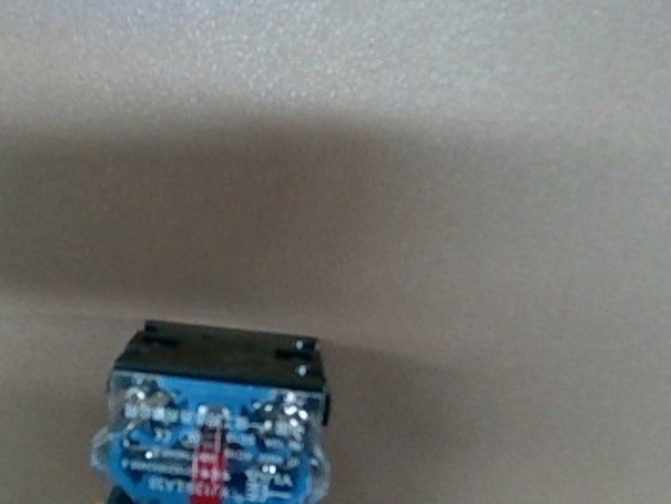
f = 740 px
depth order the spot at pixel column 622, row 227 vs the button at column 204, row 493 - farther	spot at pixel column 622, row 227
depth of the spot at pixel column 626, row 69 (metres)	0.132
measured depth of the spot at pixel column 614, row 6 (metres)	0.130
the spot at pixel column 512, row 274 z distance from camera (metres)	0.138
